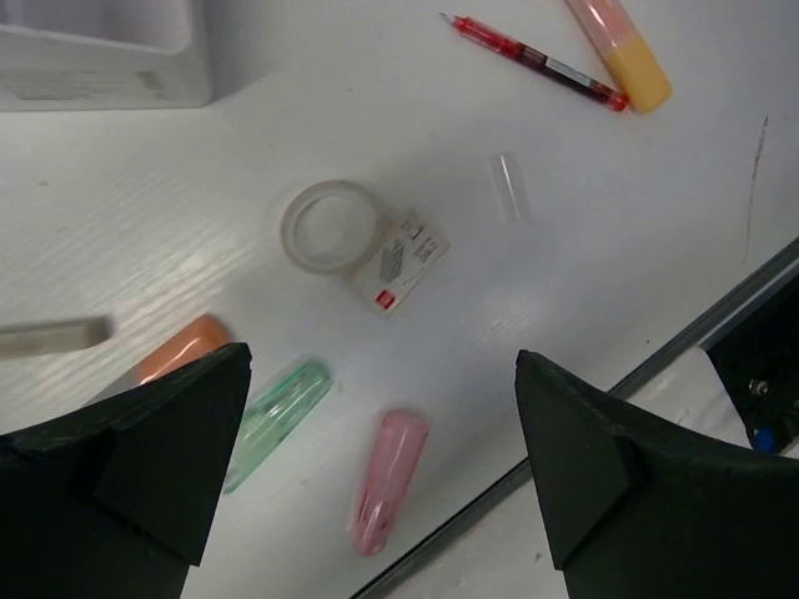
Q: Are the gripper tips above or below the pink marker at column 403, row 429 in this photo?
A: The gripper tips appear above the pink marker at column 403, row 429 in the photo.
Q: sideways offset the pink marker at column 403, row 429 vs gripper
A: For the pink marker at column 403, row 429: 8 millimeters right.
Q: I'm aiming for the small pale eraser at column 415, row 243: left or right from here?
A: Right.
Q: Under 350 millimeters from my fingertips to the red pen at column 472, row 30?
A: yes
